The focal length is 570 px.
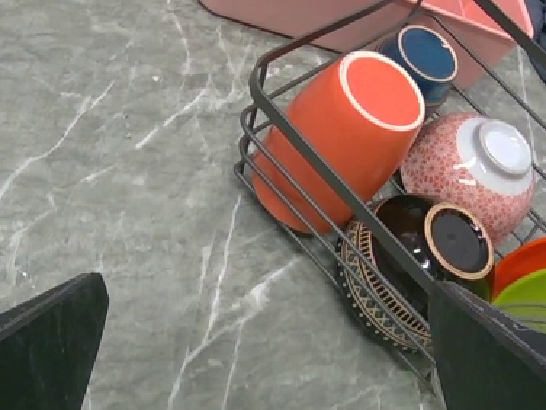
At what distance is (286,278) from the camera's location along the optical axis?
39.1 centimetres

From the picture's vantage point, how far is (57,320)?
120mm

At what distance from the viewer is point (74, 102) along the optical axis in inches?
15.58

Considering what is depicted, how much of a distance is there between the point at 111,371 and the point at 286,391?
0.107m

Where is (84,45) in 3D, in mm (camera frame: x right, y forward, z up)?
(-138, 423, 116)

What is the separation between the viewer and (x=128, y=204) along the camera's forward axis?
37.4 cm

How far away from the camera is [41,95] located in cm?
38.9

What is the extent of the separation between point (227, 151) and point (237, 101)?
0.052 metres

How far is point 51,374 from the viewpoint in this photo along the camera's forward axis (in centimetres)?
11.6

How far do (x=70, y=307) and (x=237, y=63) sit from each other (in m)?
0.374

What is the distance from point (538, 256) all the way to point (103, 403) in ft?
0.928

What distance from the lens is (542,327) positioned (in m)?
0.342

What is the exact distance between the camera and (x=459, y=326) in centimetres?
12.2

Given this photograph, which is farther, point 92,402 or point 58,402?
point 92,402

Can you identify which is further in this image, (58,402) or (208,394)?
(208,394)

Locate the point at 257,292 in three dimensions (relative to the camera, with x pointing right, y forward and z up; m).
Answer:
(-0.010, 0.377, -0.059)

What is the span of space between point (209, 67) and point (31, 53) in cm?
13.2

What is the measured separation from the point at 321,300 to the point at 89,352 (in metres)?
0.267

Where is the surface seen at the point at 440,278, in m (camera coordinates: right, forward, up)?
(0.100, 0.334, -0.044)

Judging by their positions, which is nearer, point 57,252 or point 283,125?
point 283,125

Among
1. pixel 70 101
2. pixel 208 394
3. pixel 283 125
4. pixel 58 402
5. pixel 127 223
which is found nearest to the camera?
pixel 58 402

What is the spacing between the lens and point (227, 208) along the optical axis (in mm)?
401

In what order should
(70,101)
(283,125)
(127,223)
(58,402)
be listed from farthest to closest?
(70,101)
(127,223)
(283,125)
(58,402)
